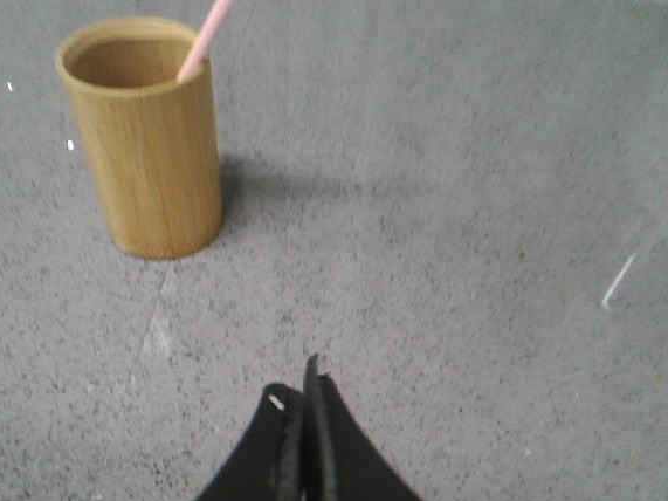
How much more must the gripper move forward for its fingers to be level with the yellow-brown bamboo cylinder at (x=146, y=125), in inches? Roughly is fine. 8
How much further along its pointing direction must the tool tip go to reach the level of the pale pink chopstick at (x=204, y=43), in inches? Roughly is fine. 9
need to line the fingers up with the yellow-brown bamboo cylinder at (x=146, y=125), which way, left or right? left
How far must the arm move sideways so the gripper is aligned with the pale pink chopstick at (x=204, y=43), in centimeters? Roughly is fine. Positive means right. -5
